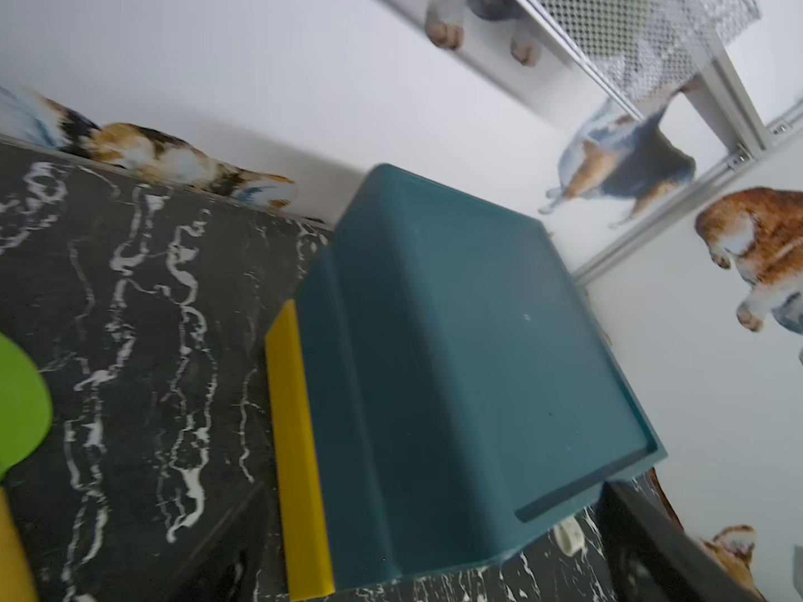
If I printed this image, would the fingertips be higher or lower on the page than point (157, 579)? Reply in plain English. The fingertips are higher in the image.
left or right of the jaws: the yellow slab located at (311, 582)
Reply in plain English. The yellow slab located at (311, 582) is positioned to the gripper's left.
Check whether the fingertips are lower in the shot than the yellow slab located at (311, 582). No.
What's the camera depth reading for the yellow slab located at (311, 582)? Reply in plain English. From the look of it, the yellow slab located at (311, 582) is 24.4 centimetres from the camera.
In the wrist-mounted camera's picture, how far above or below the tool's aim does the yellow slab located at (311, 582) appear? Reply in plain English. In the wrist view, the vertical jog that puts the tool tip in line with the yellow slab located at (311, 582) is 18.2 centimetres down.
